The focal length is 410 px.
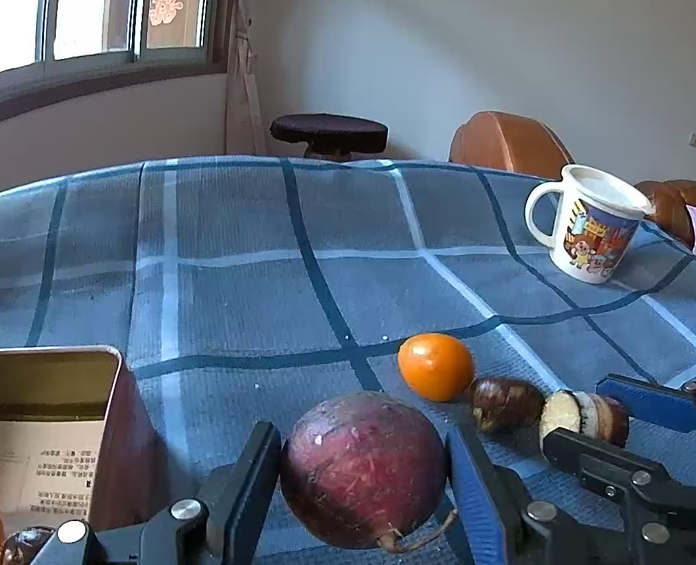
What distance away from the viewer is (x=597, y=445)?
0.395 feet

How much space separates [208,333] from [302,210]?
0.15 meters

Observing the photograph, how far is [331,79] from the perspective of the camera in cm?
228.8

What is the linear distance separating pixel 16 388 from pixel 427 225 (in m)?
0.34

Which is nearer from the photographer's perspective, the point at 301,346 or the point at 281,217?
the point at 301,346

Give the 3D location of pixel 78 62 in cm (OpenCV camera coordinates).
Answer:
(-97.4, -83.5, 106.2)

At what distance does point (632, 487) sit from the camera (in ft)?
0.30

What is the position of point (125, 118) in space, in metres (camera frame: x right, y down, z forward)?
(-0.900, -0.690, 1.366)

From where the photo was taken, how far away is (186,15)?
169.5 cm

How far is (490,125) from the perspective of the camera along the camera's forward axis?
4.498 feet

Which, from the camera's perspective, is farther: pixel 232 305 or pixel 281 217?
pixel 281 217

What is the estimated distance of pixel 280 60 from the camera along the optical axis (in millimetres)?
2265

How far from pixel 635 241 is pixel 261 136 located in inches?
89.87

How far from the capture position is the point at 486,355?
237 millimetres

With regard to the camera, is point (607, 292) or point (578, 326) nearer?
point (578, 326)

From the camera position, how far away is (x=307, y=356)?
22.3 cm

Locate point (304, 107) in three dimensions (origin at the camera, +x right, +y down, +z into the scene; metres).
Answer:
(-0.276, -1.125, 2.403)

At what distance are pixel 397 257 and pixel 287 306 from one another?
0.369 ft

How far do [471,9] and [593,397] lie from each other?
2.49 metres

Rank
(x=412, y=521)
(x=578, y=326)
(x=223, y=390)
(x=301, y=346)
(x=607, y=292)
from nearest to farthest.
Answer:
(x=412, y=521) → (x=223, y=390) → (x=301, y=346) → (x=578, y=326) → (x=607, y=292)

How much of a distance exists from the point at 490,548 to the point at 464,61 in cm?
252.0

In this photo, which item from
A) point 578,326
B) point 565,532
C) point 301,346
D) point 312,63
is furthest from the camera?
point 312,63

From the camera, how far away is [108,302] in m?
0.24
